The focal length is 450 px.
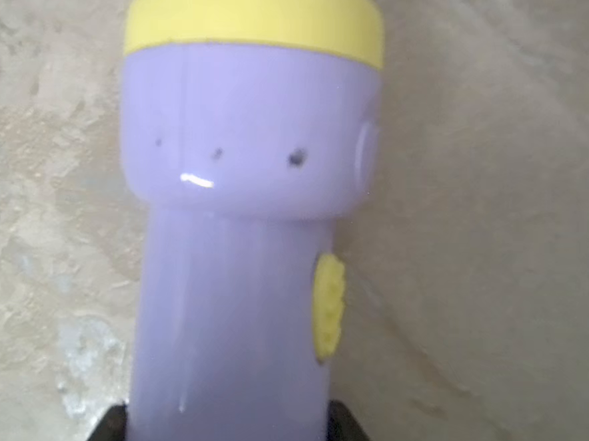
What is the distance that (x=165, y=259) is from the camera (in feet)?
0.248

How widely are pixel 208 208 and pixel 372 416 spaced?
6.2cm

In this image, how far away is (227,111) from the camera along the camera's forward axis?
2.71 inches

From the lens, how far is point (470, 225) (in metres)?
0.102

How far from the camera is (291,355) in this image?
7.8 cm

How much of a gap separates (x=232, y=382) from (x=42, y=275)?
0.072 metres

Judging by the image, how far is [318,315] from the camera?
3.16 inches

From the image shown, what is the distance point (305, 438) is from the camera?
3.18 inches

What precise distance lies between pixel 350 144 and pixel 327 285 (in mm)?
23

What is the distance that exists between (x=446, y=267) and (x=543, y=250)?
0.019 metres

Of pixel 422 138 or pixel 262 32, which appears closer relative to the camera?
pixel 262 32

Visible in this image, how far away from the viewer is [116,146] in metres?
0.111

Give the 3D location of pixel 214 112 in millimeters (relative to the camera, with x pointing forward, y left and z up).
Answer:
(69, 13, 16)

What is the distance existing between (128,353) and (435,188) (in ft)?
0.271

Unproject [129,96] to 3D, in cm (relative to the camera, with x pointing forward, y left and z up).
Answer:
(7.6, 3.0, 2.1)

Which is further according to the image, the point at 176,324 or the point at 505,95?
the point at 505,95

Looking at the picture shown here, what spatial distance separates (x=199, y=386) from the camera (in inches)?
2.92

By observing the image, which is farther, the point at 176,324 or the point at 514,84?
the point at 514,84

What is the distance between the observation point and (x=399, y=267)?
4.09 inches

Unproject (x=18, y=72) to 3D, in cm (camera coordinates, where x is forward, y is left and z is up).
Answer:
(11.3, 7.8, 3.9)
